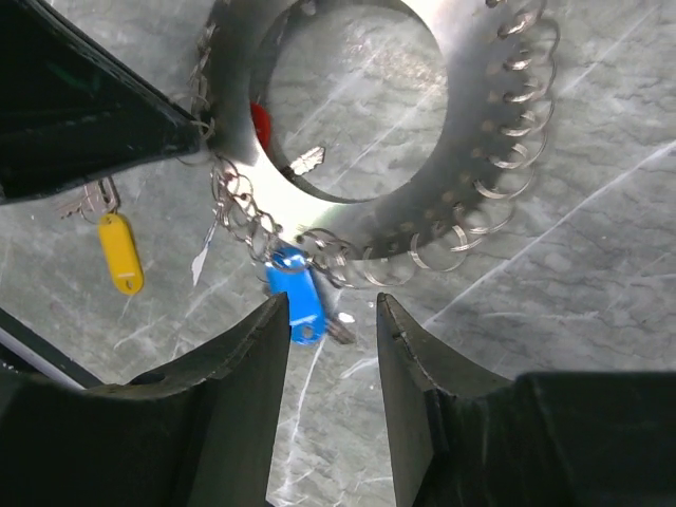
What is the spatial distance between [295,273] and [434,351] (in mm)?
118

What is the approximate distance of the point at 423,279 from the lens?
189 mm

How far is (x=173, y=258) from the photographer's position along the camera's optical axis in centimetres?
23.2

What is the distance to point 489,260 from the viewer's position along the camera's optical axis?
0.178m

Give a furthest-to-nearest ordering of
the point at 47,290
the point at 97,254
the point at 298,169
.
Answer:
the point at 47,290, the point at 97,254, the point at 298,169

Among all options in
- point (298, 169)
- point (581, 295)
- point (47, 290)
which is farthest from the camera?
point (47, 290)

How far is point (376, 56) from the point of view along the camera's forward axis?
0.175 m

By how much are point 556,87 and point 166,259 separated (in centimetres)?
20.9

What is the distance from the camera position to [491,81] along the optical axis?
0.536 feet

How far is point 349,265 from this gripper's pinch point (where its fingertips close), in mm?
52

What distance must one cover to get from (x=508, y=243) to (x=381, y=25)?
0.346 ft

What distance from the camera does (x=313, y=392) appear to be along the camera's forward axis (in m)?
0.221

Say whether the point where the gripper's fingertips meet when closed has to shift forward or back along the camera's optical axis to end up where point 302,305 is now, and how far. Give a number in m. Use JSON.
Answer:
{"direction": "forward", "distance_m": 0.052}

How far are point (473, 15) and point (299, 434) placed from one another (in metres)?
0.220

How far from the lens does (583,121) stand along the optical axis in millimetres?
157

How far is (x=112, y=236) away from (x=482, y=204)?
20.3 cm

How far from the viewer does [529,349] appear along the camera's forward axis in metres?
0.180

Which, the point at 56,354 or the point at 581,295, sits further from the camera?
the point at 56,354

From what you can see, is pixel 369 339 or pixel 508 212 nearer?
pixel 508 212

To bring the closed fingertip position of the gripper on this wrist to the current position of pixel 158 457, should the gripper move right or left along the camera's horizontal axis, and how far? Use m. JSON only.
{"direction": "left", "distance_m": 0.020}

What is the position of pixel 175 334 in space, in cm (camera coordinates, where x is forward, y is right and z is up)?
(24.4, -10.0, -4.9)

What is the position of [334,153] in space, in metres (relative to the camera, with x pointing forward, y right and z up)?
(0.190, -0.005, 0.045)

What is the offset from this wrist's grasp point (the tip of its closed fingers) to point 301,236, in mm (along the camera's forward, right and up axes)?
(49, -16, 26)

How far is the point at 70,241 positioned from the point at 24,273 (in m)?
0.053

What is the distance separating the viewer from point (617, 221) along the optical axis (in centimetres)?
16.0

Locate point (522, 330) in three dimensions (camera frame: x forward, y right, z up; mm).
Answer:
(180, 77, -34)

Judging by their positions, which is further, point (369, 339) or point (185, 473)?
point (369, 339)
